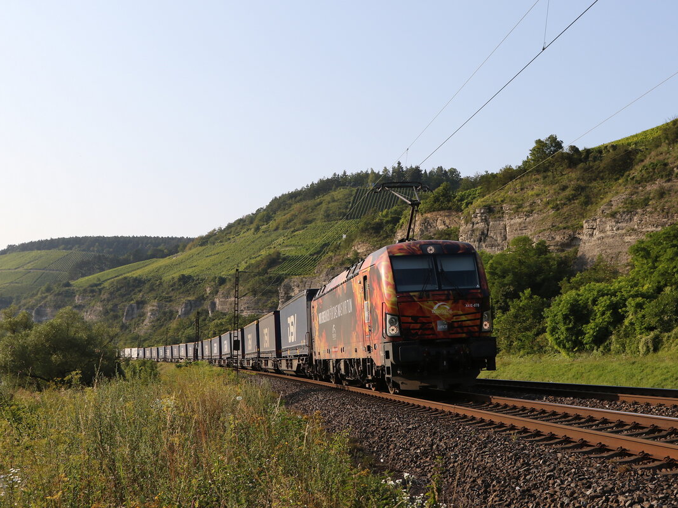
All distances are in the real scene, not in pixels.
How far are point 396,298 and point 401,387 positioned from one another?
2.04m

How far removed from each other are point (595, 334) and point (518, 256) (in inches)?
646

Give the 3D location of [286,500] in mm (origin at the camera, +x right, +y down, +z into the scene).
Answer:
(-383, 1813, 4430)

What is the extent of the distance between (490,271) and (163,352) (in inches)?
2015

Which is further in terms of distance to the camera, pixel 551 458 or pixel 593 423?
pixel 593 423

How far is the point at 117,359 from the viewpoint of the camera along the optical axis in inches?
1370

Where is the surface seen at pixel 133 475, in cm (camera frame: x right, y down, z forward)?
(-189, 204, 552)

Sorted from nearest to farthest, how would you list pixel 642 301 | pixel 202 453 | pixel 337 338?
pixel 202 453
pixel 337 338
pixel 642 301

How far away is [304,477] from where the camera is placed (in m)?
5.52

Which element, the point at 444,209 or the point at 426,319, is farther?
the point at 444,209

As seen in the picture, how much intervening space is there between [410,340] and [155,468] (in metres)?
8.23

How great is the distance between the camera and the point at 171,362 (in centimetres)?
6548

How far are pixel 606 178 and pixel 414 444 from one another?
51.0m

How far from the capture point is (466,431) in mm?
8975

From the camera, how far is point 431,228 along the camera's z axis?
6782 cm

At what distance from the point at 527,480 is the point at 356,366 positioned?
10.6 m

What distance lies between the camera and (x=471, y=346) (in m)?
13.1

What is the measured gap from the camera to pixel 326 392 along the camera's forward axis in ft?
57.4

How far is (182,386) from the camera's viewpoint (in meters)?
14.2

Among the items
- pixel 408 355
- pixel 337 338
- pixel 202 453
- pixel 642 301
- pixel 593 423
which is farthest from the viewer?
pixel 642 301

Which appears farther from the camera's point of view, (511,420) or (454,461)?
(511,420)

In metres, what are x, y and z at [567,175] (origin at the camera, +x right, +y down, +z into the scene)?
(21.34, -7.32, 56.91)

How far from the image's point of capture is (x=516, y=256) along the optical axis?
1691 inches
